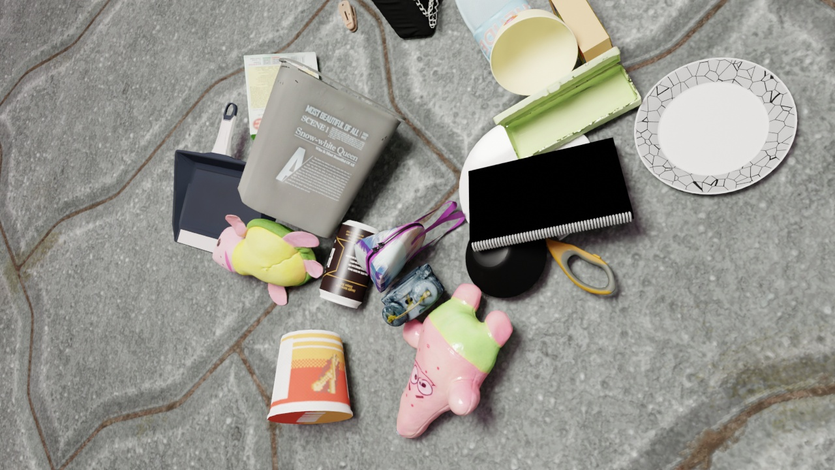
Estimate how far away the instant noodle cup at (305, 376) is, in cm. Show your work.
Opposite edges: (309, 329), (309, 424)
True size ≈ 14.4 cm
Size in the image = 424 - 329 = 95 px
Focal length ≈ 600 px
Depth = focal length * true size / size in the image = 600 * 14.4 / 95 = 90.9 cm
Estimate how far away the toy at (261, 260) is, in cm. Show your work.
Opposite edges: (218, 239), (321, 275)
True size ≈ 18.3 cm
Size in the image = sqrt((321 - 218)^2 + (275 - 239)^2) = 109 px
Depth = focal length * true size / size in the image = 600 * 18.3 / 109 = 100.7 cm
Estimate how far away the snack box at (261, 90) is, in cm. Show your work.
Opposite edges: (252, 54), (252, 139)
True size ≈ 15.4 cm
Size in the image = 139 - 54 = 85 px
Depth = focal length * true size / size in the image = 600 * 15.4 / 85 = 108.7 cm
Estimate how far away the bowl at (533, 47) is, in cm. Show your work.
Opposite edges: (490, 53), (578, 53)
True size ≈ 12.3 cm
Size in the image = 578 - 490 = 88 px
Depth = focal length * true size / size in the image = 600 * 12.3 / 88 = 83.9 cm
